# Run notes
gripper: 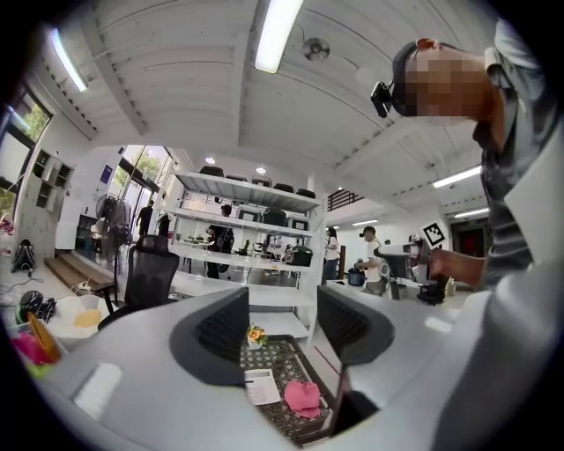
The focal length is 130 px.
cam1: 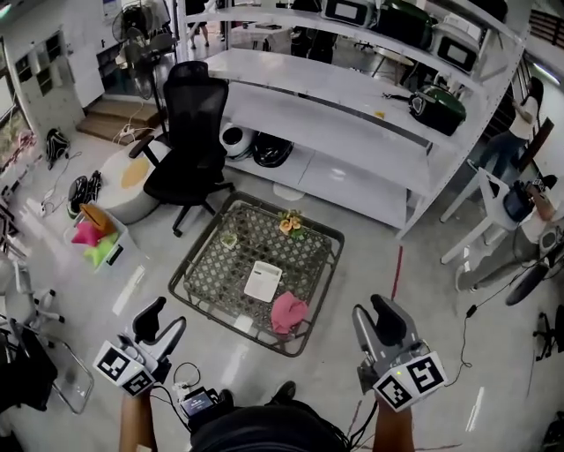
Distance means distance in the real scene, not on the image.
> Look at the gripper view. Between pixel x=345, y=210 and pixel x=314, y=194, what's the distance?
around 3.36 m
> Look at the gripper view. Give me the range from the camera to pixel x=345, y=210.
around 4.68 m
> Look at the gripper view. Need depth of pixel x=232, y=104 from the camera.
around 1.14 m
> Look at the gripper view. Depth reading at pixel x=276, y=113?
around 1.45 m
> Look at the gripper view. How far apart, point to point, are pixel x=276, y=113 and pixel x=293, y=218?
around 1.42 m
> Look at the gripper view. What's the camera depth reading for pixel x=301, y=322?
around 1.72 m
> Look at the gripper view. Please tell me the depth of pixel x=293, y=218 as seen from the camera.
around 1.70 m
